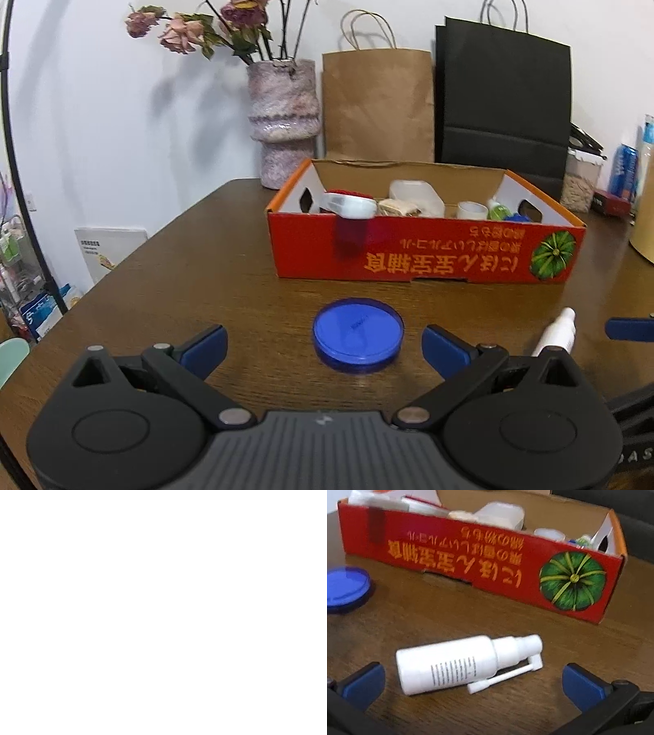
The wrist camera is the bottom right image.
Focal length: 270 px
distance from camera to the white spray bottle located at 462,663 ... 16.1 cm.
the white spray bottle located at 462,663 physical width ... 3.6 cm.
